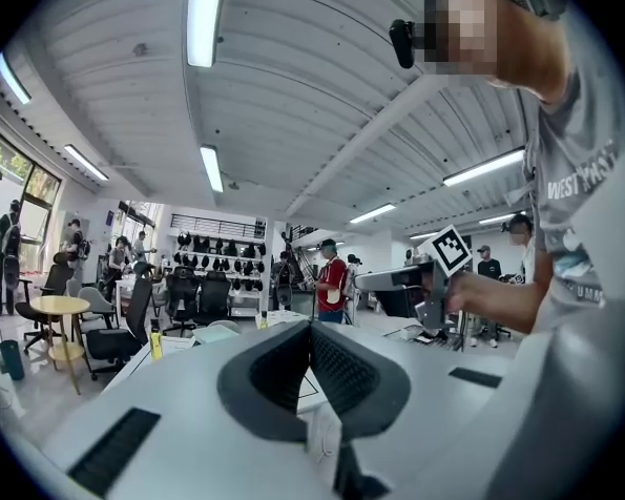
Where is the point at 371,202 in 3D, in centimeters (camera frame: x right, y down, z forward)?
(136.9, -110.5, 348.3)

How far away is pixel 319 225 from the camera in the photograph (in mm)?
4780

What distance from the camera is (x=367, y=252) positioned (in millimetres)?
5390

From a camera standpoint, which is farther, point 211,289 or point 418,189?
point 418,189

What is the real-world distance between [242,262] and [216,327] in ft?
9.42

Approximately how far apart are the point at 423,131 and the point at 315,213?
128.51 inches

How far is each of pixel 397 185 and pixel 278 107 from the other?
2.41m

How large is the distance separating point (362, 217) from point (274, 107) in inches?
106.81

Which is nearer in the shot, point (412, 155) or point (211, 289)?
point (412, 155)

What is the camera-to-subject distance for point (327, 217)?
466.3 cm

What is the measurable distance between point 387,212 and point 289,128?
3249 millimetres

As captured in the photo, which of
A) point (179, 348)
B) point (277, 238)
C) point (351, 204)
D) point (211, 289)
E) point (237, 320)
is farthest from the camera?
point (277, 238)

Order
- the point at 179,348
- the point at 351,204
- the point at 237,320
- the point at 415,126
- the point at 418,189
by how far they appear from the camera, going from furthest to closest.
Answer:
1. the point at 351,204
2. the point at 237,320
3. the point at 418,189
4. the point at 415,126
5. the point at 179,348

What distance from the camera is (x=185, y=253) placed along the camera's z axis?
2.79 m

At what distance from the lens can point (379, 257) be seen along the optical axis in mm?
5023

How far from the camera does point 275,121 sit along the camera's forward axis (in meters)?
1.51

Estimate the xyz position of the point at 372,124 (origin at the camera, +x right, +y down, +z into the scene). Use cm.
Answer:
(66.7, -137.0, 140.6)

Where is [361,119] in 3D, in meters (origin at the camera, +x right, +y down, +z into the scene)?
(0.567, -1.466, 1.437)

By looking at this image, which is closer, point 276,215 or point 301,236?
point 276,215

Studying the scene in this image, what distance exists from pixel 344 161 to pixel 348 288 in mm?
1715

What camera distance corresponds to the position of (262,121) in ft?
4.90

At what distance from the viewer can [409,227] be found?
5.00 m

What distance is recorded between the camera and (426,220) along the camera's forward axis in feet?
13.77
